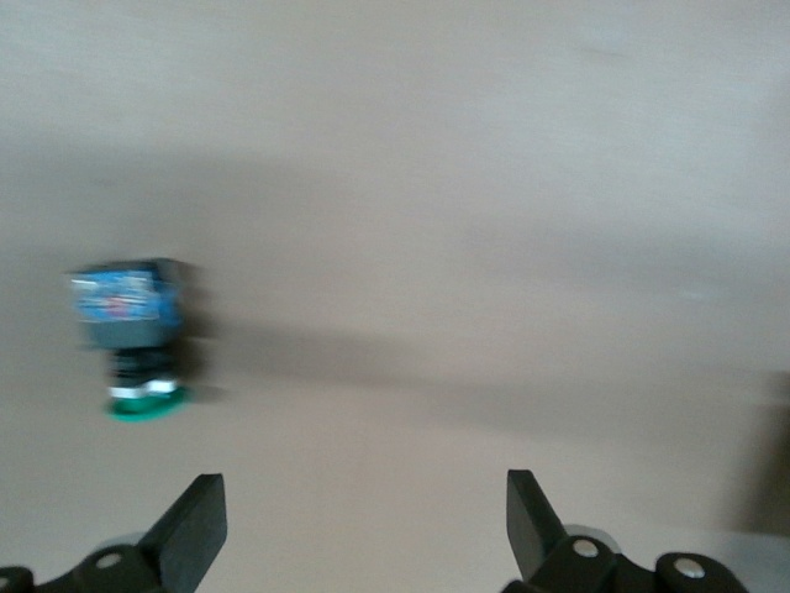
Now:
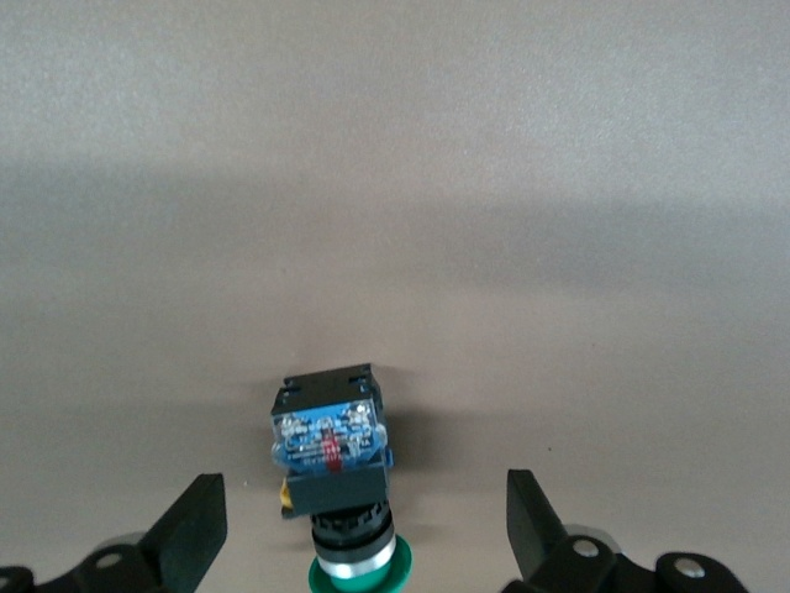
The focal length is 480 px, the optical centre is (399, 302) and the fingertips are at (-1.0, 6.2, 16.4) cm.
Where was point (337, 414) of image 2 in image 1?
[120, 278]
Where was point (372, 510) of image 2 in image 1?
[152, 353]
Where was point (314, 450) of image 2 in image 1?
[103, 302]
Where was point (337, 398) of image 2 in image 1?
[123, 268]
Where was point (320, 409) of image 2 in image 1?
[109, 273]
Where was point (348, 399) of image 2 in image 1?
[132, 268]
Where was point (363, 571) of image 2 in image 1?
[141, 395]
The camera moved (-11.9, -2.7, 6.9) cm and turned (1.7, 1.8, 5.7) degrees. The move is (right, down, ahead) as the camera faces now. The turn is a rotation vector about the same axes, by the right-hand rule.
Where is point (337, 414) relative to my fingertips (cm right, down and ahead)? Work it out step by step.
In image 1: (120, 278)
Lens distortion: small
Corrected for the turn = (120, 278) rotated by (-1.7, -1.8, -5.7) degrees = (99, 321)
Parallax in x = 99 − 337 = -238 px
Pixels from centre = 99 − 399 = -300 px
Depth = (focal length × move right − pixels from centre × move ahead) / parallax = (480 × (-11.9) − (-300) × 6.9) / (-238) = (-5712 − (-2070)) / (-238) = -3642 / (-238) = 15.3 cm
Right of the camera = (x − centre x) × depth / focal length = (337 − 399) × 15.3 / 480 = -2.0 cm
Down from the camera = (y − centre y) × depth / focal length = (414 − 302) × 15.3 / 480 = 3.6 cm
Offset = (right, down, depth) − fingertips = (-2.0, 3.6, 15.3) − (-1.0, 6.2, 16.4) = (-1.0, -2.6, -1.1) cm
Would closing now pinch that exact spot? no
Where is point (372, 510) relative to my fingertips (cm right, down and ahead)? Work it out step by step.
In image 1: (152, 353)
Lens distortion: small
Corrected for the turn = (152, 353) rotated by (-1.7, -1.8, -5.7) degrees = (139, 394)
Parallax in x = 139 − 372 = -233 px
Pixels from centre = 139 − 399 = -260 px
Depth = (focal length × move right − pixels from centre × move ahead) / parallax = (480 × (-11.9) − (-260) × 6.9) / (-233) = (-5712 − (-1794)) / (-233) = -3918 / (-233) = 16.8 cm
Right of the camera = (x − centre x) × depth / focal length = (372 − 399) × 16.8 / 480 = -0.9 cm
Down from the camera = (y − centre y) × depth / focal length = (510 − 302) × 16.8 / 480 = 7.3 cm
Offset = (right, down, depth) − fingertips = (-0.9, 7.3, 16.8) − (-1.0, 6.2, 16.4) = (0.1, 1.1, 0.4) cm
Would closing now pinch that exact spot? maybe
